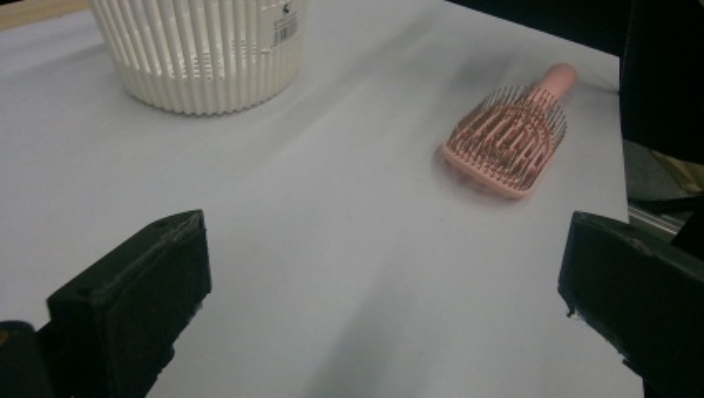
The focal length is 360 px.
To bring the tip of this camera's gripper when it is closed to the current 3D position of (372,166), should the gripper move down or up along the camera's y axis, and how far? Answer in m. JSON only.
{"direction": "up", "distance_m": 0.031}

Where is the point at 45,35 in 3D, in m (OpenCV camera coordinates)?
(-0.258, -0.138, 0.302)

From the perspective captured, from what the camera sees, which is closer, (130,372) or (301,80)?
(130,372)

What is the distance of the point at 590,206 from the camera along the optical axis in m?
0.267

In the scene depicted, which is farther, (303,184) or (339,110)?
(339,110)

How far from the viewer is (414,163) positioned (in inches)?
10.55

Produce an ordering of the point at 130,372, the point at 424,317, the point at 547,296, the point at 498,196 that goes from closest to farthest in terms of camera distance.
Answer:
the point at 130,372
the point at 424,317
the point at 547,296
the point at 498,196

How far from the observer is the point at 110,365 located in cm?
5.7

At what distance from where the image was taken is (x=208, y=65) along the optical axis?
23.1 centimetres

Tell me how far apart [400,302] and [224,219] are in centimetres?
10.9

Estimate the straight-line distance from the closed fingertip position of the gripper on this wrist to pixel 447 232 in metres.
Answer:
0.125

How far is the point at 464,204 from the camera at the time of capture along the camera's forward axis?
247 mm

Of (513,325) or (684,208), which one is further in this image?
(684,208)

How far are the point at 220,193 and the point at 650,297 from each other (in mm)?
207

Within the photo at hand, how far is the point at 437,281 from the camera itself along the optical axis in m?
0.202

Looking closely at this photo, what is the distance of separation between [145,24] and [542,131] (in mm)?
293

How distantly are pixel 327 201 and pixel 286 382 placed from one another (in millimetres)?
108

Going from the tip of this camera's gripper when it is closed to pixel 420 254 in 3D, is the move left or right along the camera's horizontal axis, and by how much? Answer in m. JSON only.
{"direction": "right", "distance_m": 0.031}

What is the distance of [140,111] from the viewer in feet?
0.846

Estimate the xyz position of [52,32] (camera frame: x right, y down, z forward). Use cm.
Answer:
(-25.7, -14.4, 30.7)

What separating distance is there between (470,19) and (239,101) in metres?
0.376

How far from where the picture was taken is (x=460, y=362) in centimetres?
17.3

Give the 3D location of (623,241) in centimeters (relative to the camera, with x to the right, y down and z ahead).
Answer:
(5.2, 0.8, 6.8)

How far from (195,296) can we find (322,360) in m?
0.097

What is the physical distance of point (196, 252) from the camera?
84 mm

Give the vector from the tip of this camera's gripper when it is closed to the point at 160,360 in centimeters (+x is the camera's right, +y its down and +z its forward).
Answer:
(-4.8, 2.5, -4.3)

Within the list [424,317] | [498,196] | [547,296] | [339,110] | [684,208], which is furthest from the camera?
[684,208]
